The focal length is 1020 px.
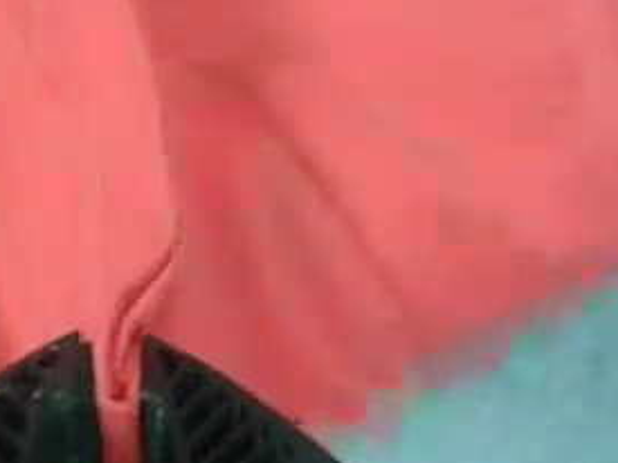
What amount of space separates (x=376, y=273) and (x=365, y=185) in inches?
0.74

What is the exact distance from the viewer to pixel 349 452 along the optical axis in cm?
24.4

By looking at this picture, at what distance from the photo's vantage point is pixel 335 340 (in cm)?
22.1

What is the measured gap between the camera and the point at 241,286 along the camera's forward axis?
0.214m

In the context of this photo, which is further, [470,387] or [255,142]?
[470,387]

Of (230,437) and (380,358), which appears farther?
(380,358)

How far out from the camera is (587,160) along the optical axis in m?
0.220

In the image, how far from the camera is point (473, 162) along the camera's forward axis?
217 mm

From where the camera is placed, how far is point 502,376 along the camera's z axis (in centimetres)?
24.6

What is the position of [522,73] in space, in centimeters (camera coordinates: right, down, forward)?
(4.3, -3.2, 21.5)

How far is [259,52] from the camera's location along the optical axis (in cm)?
20.9

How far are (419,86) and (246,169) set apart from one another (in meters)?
0.039

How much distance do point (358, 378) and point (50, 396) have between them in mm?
118

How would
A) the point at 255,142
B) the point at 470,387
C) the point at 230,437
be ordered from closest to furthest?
the point at 230,437 < the point at 255,142 < the point at 470,387

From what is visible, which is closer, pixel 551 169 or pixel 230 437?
pixel 230 437

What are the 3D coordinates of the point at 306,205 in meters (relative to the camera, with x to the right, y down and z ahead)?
(-0.001, -0.005, 0.216)

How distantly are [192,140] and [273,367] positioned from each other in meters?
0.051

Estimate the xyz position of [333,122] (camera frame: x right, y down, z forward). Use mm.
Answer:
(5, -22, 213)

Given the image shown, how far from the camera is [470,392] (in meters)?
0.245

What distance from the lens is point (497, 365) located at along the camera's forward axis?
0.803ft

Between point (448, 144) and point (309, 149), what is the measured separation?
0.093 feet

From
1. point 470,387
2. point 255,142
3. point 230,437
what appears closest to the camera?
point 230,437

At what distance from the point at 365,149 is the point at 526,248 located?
0.040m
